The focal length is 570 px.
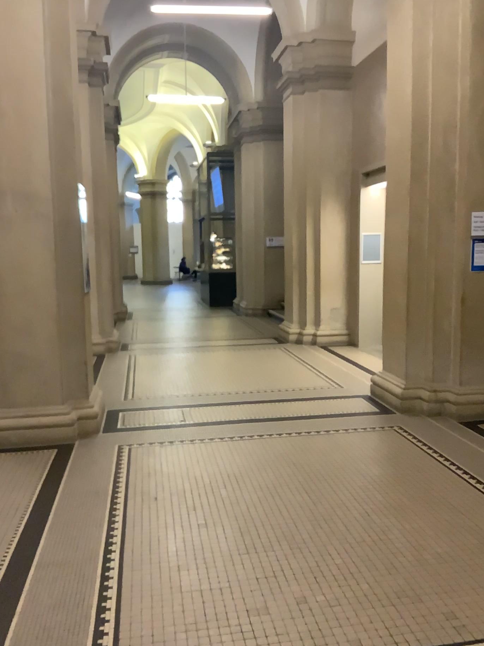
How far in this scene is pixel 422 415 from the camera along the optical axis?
16.2 ft

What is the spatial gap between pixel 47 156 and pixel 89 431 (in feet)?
7.31

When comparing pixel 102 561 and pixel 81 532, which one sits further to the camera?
pixel 81 532

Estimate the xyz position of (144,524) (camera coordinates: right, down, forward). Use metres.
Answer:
(-0.54, 1.12, 3.17)

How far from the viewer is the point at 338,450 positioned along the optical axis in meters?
4.29

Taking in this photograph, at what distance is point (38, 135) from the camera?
433cm

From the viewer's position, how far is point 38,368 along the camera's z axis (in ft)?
15.0

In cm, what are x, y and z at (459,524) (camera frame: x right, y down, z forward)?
(120, 110, 314)

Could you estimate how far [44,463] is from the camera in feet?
13.5

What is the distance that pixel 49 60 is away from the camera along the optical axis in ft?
14.2

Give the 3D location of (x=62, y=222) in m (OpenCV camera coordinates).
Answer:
(-1.45, -0.81, 4.57)

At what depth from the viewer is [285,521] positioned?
3.20m

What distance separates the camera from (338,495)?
3531 mm

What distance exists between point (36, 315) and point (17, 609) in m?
2.53

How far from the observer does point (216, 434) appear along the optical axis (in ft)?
15.3

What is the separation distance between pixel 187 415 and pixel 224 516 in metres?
1.80

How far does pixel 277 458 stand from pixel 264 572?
1.47 meters

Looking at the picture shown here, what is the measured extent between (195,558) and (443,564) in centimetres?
120

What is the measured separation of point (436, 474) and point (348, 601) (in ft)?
5.18
